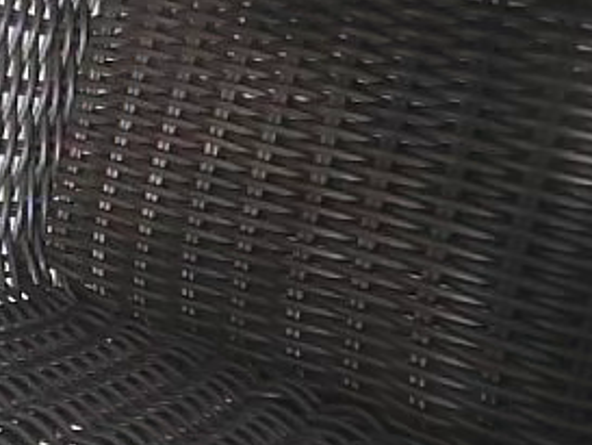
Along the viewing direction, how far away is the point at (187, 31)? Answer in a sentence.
It's about 38.0 centimeters away.
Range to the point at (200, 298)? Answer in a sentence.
It's 35.5 centimeters away.
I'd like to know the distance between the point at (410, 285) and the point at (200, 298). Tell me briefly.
Around 7.3 centimeters, point to point.
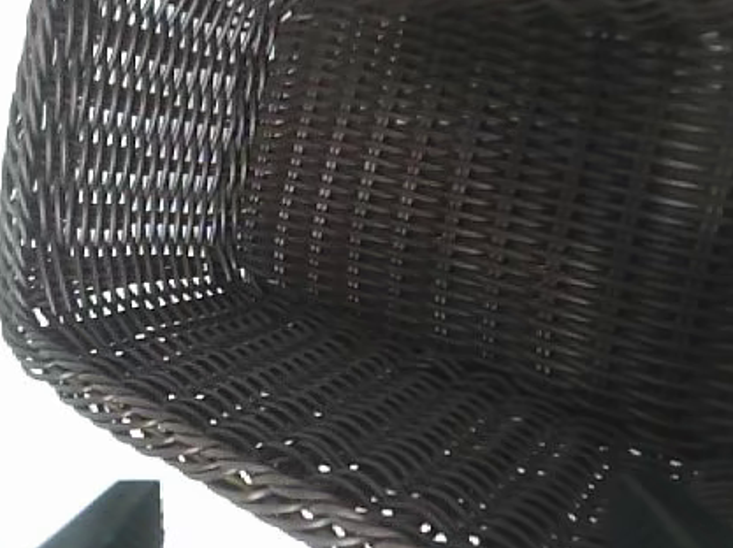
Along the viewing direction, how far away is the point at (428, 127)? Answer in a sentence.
It's about 34.8 centimeters away.
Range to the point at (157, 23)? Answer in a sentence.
It's 36.6 centimeters away.
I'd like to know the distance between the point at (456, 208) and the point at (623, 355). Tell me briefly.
Around 8.5 centimeters, point to point.
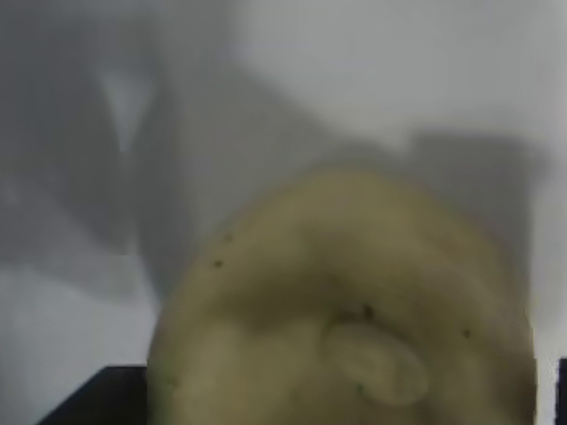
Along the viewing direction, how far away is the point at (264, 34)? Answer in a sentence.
It's about 14.5 centimeters away.
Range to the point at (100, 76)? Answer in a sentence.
It's 15.1 centimeters away.
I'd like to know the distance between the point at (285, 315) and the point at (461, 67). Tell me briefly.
Around 5.6 centimeters, point to point.
